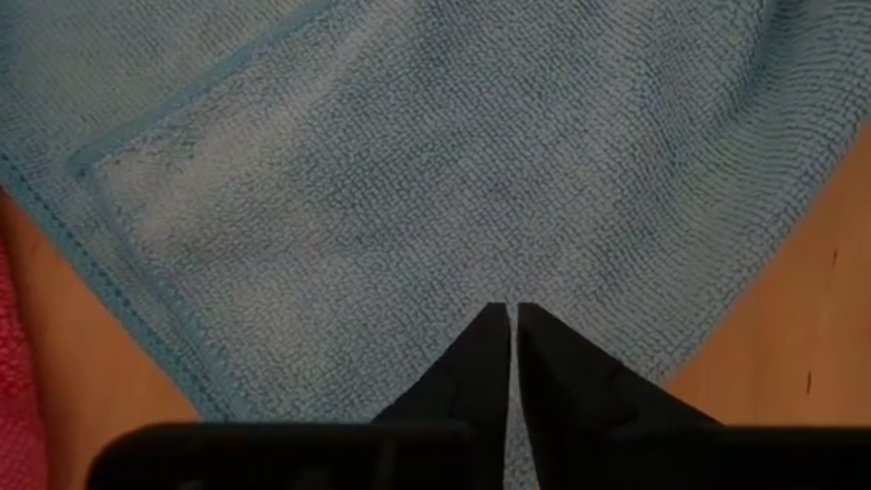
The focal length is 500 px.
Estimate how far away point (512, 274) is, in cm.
12.9
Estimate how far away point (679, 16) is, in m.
0.135
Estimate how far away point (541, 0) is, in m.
0.137
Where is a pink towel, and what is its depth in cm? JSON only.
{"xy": [9, 423], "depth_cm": 11.5}
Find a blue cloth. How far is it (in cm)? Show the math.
Position in the image: (323, 152)
Edge pixels: (9, 192), (816, 192)
Apparent span = 816 - 9 = 807 px
Physical span ~ 21.6 cm
Distance = focal length * physical span / apparent span = 500 * 21.6 / 807 = 13.4 cm
